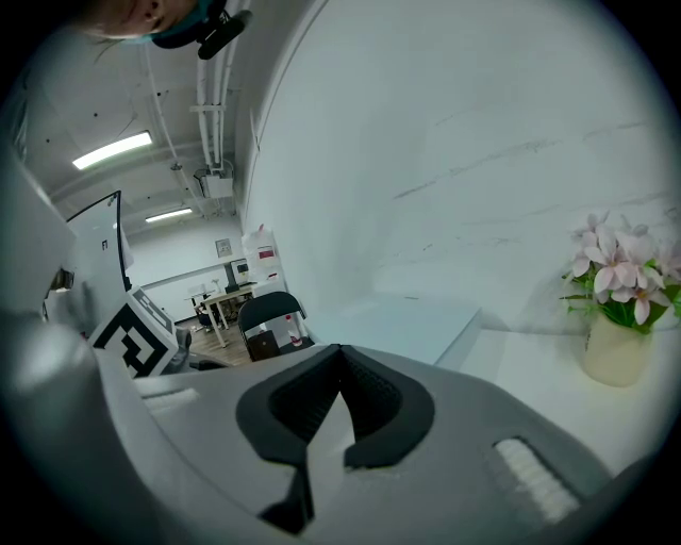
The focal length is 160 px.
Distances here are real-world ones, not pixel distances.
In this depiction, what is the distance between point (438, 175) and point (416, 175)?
0.166ft

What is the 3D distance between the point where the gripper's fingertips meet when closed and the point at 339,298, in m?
0.583

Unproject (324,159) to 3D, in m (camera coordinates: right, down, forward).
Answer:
(-0.067, -0.407, 0.529)

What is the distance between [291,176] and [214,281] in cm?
274.3

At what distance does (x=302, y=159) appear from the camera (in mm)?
646

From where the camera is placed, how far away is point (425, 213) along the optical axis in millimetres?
312

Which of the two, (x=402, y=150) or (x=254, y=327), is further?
(x=254, y=327)

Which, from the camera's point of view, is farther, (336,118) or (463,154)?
(336,118)

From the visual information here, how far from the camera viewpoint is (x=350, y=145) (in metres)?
0.414

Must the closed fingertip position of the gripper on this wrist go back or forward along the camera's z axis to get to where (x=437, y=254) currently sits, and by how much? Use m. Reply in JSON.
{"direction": "forward", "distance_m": 0.206}

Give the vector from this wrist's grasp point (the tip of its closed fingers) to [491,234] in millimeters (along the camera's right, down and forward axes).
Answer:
(267, -113, 113)

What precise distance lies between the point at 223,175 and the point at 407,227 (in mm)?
3391

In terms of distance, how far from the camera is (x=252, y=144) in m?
1.377

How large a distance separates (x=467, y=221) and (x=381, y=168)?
24.2 centimetres

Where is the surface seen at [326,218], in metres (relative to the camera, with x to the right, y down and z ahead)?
(-0.062, -0.197, 0.617)

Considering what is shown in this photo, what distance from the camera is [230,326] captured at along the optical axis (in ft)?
9.118

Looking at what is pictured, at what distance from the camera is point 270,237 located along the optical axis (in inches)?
53.24

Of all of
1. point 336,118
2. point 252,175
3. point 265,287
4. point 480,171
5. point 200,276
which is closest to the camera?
point 480,171

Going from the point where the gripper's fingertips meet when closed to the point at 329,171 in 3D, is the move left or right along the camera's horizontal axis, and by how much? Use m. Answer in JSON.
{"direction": "left", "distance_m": 0.038}

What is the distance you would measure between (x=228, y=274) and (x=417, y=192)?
3082 mm

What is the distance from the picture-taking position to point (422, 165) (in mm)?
282

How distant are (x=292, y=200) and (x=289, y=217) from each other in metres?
0.117

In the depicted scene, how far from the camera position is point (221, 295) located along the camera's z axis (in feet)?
6.363

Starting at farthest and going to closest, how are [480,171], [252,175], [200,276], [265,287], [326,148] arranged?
1. [200,276]
2. [252,175]
3. [265,287]
4. [326,148]
5. [480,171]

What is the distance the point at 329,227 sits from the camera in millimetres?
615

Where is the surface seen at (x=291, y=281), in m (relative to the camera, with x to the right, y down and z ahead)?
(-0.405, 0.102, 1.245)

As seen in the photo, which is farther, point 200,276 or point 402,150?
point 200,276
